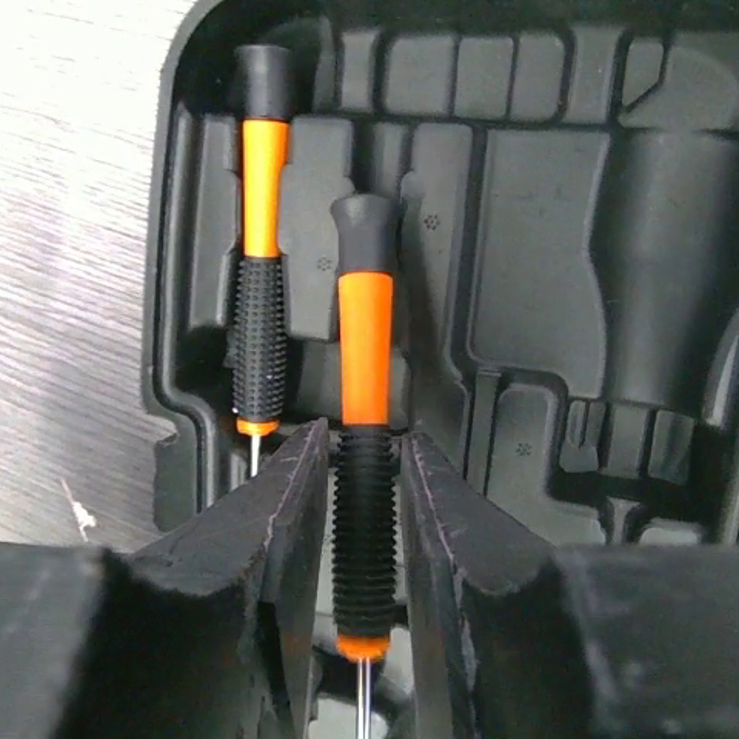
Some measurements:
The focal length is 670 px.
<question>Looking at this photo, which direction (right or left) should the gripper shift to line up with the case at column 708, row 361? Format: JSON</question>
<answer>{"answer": "right"}</answer>
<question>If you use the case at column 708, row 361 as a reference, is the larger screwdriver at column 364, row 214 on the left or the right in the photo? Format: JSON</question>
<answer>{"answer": "left"}</answer>
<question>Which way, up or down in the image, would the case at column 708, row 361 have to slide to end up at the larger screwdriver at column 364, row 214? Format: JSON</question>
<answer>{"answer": "up"}</answer>
